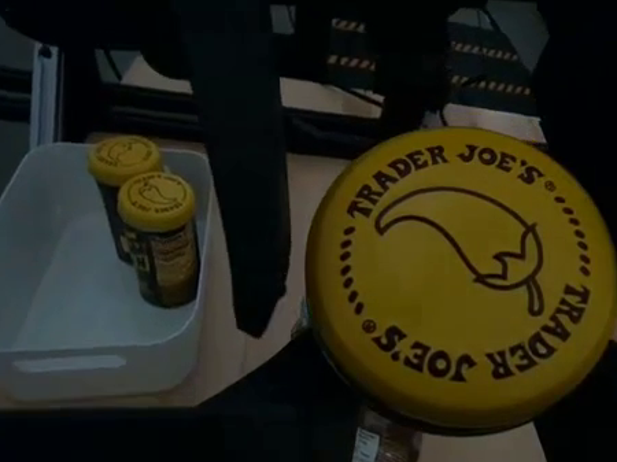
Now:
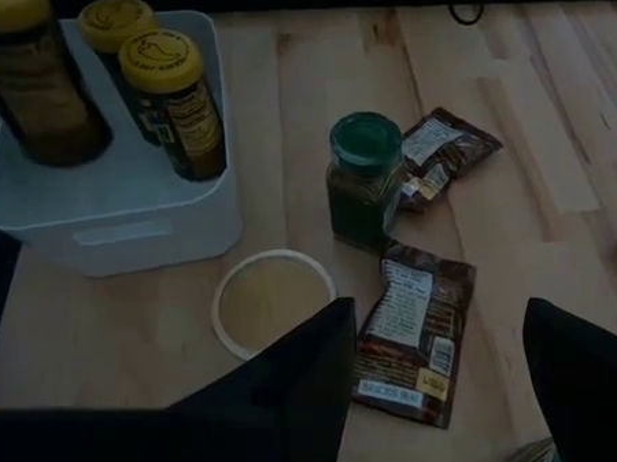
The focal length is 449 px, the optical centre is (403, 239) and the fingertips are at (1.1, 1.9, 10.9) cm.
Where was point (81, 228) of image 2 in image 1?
[25, 357]
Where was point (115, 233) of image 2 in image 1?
[62, 363]
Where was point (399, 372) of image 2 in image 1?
out of view
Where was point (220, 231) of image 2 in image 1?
[174, 365]
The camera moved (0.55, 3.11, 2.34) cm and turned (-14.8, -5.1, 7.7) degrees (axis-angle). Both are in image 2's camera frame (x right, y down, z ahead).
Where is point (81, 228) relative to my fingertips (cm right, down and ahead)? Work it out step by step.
Match in image 1: (25, 357)
Lens distortion: too large to triangulate
Estimated depth ≈ 26.6 cm
Right of the camera ≈ -19.3 cm
Down from the camera ≈ -0.7 cm
Offset = (right, down, depth) - fingertips = (-19.3, -0.7, 26.6) - (1.1, 1.9, 10.9) = (-20.4, -2.6, 15.7) cm
Would closing now pinch that exact spot? no
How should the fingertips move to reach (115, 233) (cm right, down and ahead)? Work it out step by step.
Match in image 1: (62, 363)
Lens distortion: small
Corrected for the turn = (62, 363) rotated by (14.8, 5.1, -7.7) degrees = (145, 278)
Shift in y = 278 - 233 = 45 px
Pixels from centre = 278 - 239 = 39 px
Depth = (focal length × move down - pixels from centre × move ahead) / shift = (449 × 3.11 - 39 × 2.34) / 45 = (1396.39 - 91.26) / 45 = 1305.13 / 45 = 29.0 cm
Right of the camera ≈ -18.8 cm
Down from the camera ≈ -0.4 cm
Offset = (right, down, depth) - fingertips = (-18.8, -0.4, 29.0) - (1.1, 1.9, 10.9) = (-19.9, -2.3, 18.1) cm
Would closing now pinch that exact spot? no
